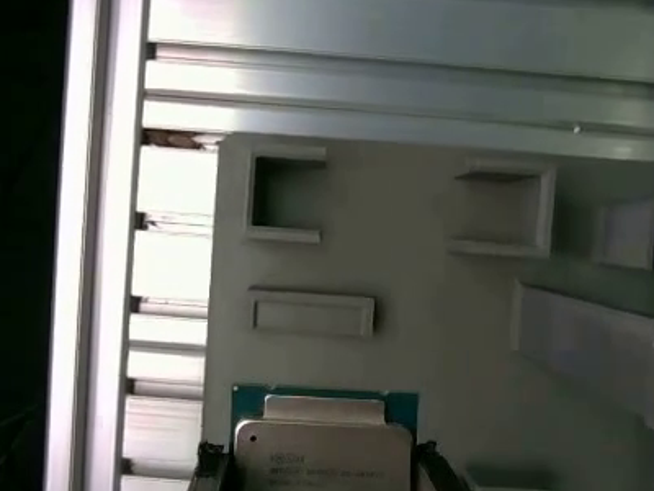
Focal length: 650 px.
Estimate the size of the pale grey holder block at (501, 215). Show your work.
True span ≈ 3.8 cm
Edge pixels: (499, 256), (505, 161)
Span in pixels = √((505 - 499)² + (256 - 161)²) = 95 px
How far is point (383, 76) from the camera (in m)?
0.30
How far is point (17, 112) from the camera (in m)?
1.13
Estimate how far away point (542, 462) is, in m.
0.30
